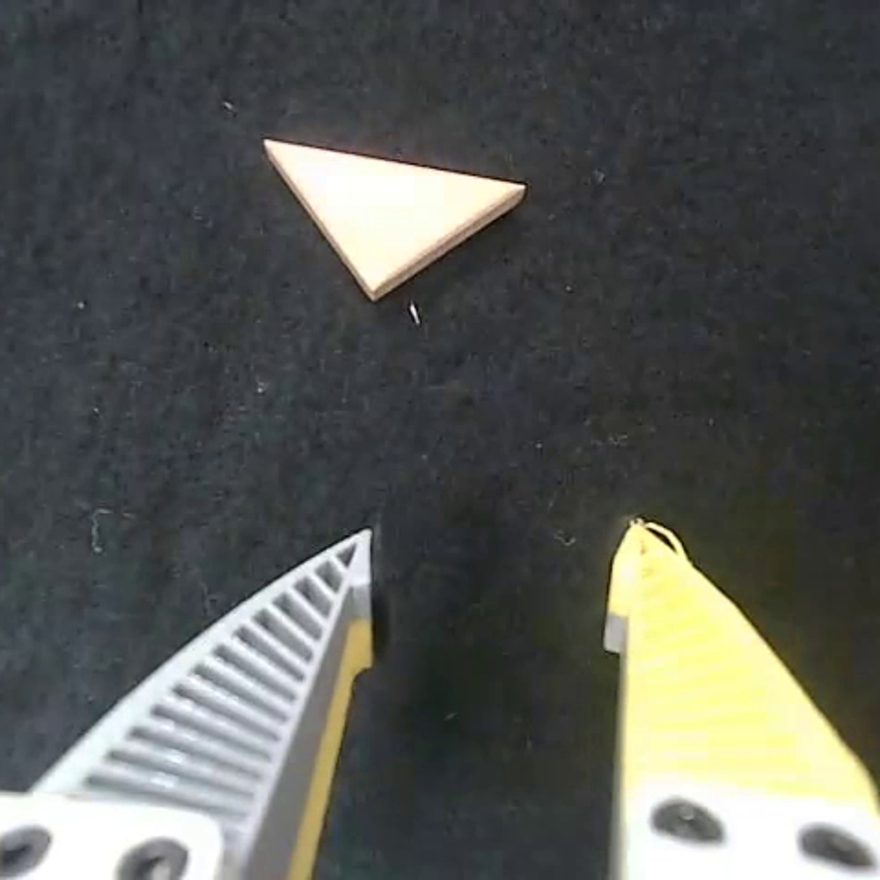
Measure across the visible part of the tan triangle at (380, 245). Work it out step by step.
Actual size ≈ 2.7 cm
Endpoints: (371, 297), (395, 162)
Size in the image = √((395 - 371)² + (297 - 162)²) = 137 px
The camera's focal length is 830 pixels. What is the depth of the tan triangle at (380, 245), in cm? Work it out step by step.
Distance from the camera = focal length · actual size / size in the image = 830 · 2.7 / 137 = 16.4 cm
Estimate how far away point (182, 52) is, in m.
0.17
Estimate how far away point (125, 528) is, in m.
0.15
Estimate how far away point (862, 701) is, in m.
0.15
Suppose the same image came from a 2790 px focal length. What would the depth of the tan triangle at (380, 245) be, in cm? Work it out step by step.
Distance from the camera = focal length · actual size / size in the image = 2790 · 2.7 / 137 = 55.0 cm
